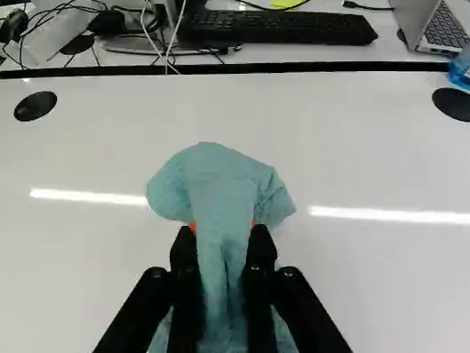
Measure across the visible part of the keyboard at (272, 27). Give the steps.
Actual size ≈ 42.3 cm
Edges: (180, 26), (373, 30)
Apparent size = √((373 − 180)² + (30 − 26)²) = 193 px
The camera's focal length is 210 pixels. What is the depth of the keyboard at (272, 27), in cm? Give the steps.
Distance = focal length × actual size ÷ apparent size = 210 × 42.3 ÷ 193 = 46.0 cm
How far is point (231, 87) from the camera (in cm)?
42.4
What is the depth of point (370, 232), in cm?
26.8
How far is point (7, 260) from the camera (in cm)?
27.1
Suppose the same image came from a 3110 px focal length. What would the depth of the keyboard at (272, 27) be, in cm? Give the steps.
Distance = focal length × actual size ÷ apparent size = 3110 × 42.3 ÷ 193 = 681.6 cm
